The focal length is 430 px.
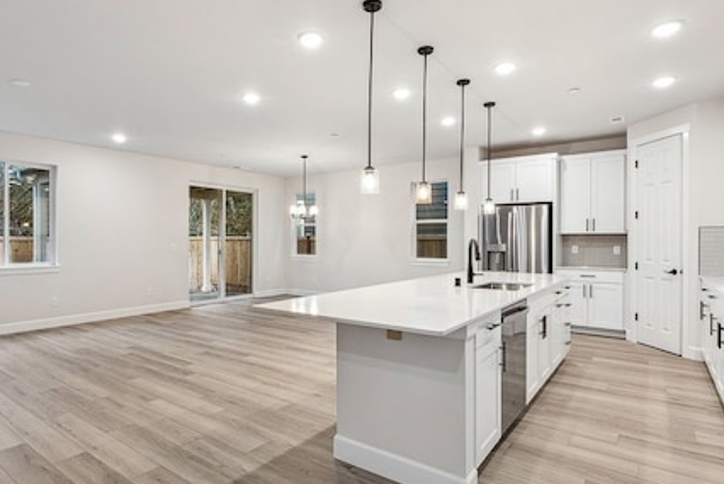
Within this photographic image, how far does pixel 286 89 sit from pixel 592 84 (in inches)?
115

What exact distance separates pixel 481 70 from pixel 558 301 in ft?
7.18

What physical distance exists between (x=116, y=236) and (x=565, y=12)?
668cm

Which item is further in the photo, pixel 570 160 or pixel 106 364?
pixel 570 160

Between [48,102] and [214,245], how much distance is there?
4.49 metres

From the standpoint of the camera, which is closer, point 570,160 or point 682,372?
point 682,372

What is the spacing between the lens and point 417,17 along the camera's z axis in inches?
117

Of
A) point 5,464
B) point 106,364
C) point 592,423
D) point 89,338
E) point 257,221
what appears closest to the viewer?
point 5,464

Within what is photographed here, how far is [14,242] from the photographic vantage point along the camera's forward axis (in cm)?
568

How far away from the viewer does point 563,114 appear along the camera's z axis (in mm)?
5390

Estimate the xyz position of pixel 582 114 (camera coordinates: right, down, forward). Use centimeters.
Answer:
(256, -150, 541)

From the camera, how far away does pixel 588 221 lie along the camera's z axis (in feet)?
20.6

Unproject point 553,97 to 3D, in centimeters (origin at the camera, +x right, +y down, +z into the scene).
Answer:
(196, -150, 474)

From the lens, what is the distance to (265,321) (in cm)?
664

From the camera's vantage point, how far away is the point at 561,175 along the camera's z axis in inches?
256

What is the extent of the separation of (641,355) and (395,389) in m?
4.02

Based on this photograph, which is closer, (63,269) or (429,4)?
(429,4)

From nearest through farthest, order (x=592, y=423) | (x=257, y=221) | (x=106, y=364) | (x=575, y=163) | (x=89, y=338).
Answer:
(x=592, y=423) → (x=106, y=364) → (x=89, y=338) → (x=575, y=163) → (x=257, y=221)

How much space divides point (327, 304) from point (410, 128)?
3990 mm

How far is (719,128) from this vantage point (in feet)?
16.0

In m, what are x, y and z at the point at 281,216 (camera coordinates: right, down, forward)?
(-1.92, -0.58, 9.83)

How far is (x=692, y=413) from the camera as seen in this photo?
3.38 metres

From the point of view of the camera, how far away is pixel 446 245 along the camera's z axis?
7.99 m
